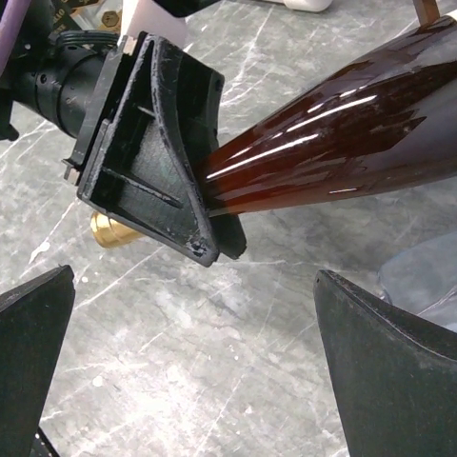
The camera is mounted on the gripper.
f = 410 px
[request] Is the gripper's fingertip position short of the gold cap at (114, 235) after moving 10cm forward? True or false?
[reply] False
[request] To be horizontally centred in the wrist-camera photo, does the gold cap at (114, 235) need to move right or left?
[reply] Right
